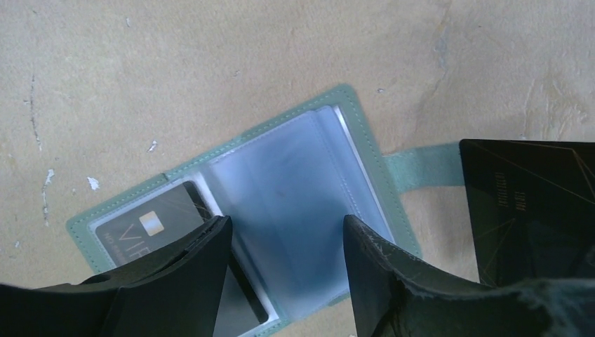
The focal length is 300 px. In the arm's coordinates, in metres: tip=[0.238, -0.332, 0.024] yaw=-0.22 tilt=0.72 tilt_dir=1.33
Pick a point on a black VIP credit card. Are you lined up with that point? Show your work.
Black VIP credit card: pixel (166, 217)
Spot straight below the gripper: (286, 221)
Error right in the image ≈ -0.060 m
Error up in the image ≈ 0.001 m
Image right, in the arm's axes = (cos(yaw), sin(yaw)) = (cos(-0.22), sin(-0.22)) = (0.976, -0.218)
Image up, in the arm's axes = (-sin(yaw), cos(yaw)) = (0.218, 0.976)
Move = error right * image right + error up * image up = -0.060 * (0.976, -0.218) + 0.001 * (0.218, 0.976) = (-0.058, 0.014) m
Target = tip + move = (0.238, -0.332) + (-0.058, 0.014) = (0.180, -0.318) m
Distance to move = sqrt((-0.058)^2 + 0.014^2) = 0.060 m
Lined up (within 0.02 m)? 0.060 >= 0.02, so no
